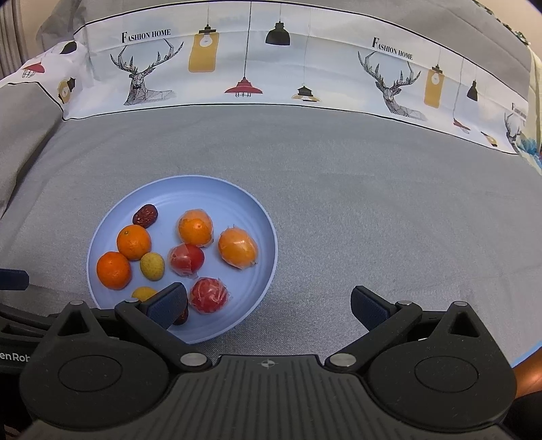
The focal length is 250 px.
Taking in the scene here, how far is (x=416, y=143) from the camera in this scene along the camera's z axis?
0.451 meters

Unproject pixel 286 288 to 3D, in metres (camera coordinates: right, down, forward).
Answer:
(0.018, 0.060, 0.248)

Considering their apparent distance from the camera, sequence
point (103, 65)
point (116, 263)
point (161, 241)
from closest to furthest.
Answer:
point (116, 263) → point (161, 241) → point (103, 65)

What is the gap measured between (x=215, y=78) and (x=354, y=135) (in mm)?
332

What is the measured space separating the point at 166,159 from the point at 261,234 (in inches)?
8.02

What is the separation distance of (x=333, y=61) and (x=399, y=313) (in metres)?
0.616

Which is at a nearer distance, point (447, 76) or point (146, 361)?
point (146, 361)

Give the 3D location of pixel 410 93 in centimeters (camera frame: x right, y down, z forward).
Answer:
(39.0, -37.0, 55.0)

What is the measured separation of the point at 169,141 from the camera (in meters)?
0.382

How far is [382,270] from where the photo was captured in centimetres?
26.7

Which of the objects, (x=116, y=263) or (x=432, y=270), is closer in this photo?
(x=116, y=263)

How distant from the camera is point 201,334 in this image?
0.202m

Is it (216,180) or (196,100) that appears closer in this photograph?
(216,180)

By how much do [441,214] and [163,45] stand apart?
68.1 cm

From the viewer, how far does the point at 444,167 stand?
412 mm

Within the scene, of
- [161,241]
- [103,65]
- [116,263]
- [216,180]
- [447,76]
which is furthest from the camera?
[447,76]

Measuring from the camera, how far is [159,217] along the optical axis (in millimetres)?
282

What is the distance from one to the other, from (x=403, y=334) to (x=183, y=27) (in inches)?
26.51

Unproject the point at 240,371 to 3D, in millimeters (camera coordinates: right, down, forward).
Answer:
(-7, 35, 54)

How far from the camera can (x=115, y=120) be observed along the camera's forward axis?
1.382 ft

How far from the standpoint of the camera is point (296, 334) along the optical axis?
0.721 ft

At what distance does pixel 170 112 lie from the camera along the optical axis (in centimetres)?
44.0

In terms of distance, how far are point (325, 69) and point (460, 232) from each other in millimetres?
467
